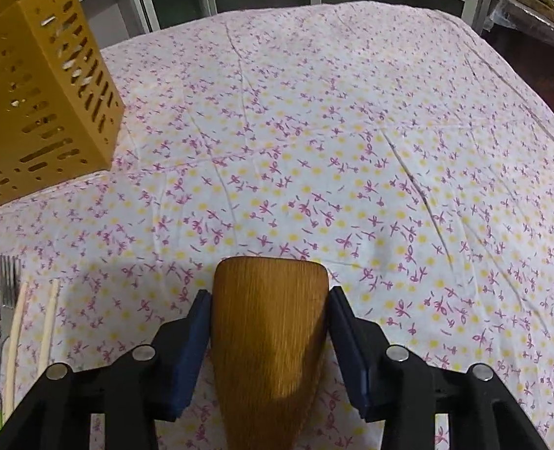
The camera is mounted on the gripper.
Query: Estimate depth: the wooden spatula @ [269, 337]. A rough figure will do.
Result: The camera is 11 cm from the wooden spatula @ [269, 337].
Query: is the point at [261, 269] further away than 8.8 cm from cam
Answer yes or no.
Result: Yes
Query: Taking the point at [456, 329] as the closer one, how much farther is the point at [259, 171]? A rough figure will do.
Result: It's 5 cm farther away.
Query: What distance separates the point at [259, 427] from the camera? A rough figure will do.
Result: Its depth is about 9 cm.
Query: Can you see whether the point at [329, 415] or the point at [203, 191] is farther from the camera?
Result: The point at [203, 191] is the more distant one.
